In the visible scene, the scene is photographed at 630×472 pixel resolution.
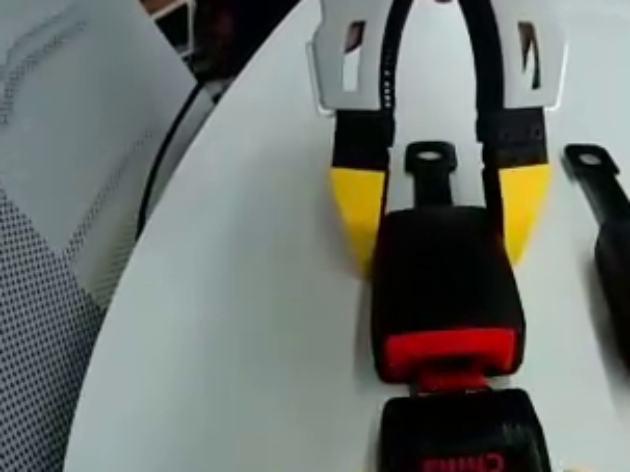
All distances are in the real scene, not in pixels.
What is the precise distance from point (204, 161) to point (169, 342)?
15.1 cm

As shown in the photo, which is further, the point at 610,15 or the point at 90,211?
the point at 610,15

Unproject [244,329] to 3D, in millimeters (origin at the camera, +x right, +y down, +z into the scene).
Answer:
(-32, 39, 190)

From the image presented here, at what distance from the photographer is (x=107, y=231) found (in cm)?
27.2

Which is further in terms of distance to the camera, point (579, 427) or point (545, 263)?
point (545, 263)

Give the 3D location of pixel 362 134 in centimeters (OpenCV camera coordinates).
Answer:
(1.7, -3.9, 16.4)

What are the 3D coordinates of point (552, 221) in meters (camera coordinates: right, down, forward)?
(0.117, -0.010, 0.198)

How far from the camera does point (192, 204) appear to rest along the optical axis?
27.0cm

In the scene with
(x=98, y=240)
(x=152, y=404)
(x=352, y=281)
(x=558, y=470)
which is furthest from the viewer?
(x=98, y=240)

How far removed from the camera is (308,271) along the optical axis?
0.207m

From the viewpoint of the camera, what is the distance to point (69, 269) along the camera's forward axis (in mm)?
240

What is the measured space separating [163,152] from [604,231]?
0.945 feet

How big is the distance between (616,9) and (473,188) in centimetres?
51.7

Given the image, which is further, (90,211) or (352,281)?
(90,211)

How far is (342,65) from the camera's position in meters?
0.157

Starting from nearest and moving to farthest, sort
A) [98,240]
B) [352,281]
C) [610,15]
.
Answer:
[352,281], [98,240], [610,15]

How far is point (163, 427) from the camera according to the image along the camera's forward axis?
162 millimetres

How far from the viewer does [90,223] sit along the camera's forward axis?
263 millimetres

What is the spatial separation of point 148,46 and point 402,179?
0.253 metres

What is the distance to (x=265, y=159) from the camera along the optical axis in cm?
29.1

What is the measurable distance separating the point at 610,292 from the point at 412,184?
0.120 m

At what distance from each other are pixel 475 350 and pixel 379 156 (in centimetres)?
8.0

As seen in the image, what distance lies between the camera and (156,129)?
330 mm
